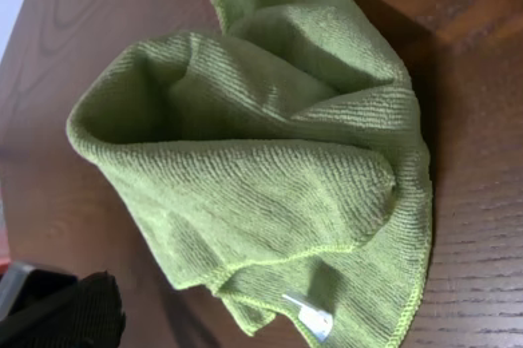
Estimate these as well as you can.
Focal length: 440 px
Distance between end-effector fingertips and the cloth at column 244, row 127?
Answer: About 9.8 centimeters from the cloth at column 244, row 127.
